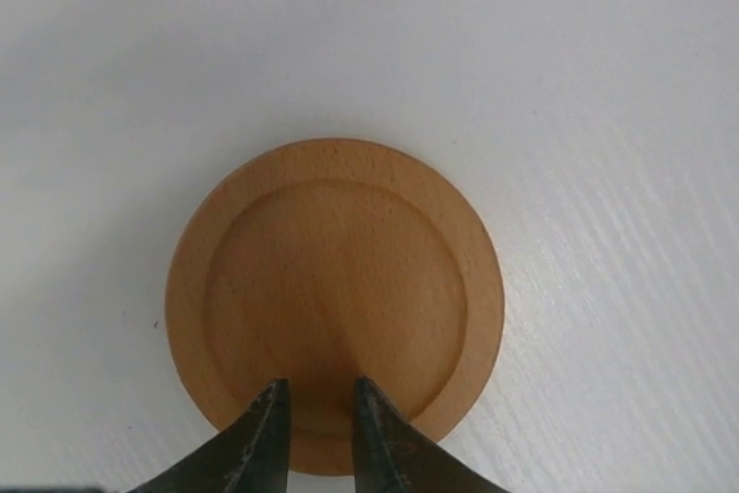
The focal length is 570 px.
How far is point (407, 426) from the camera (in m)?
0.11
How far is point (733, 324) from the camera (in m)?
0.15
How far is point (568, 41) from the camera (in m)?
0.14
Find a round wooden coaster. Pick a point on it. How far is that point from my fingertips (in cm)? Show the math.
Where the fingertips would meet: at (320, 389), depth ≈ 14.9 cm
Round wooden coaster: at (333, 289), depth ≈ 14.7 cm
Forward = object depth − fingertip depth = 14.7 − 14.9 = -0.2 cm
Right of the fingertips ≈ 0.4 cm
Down from the fingertips ≈ -2.6 cm
Total distance = √(forward² + right² + down²) = √((-0.2)² + 0.4² + (-2.6)²) = 2.6 cm
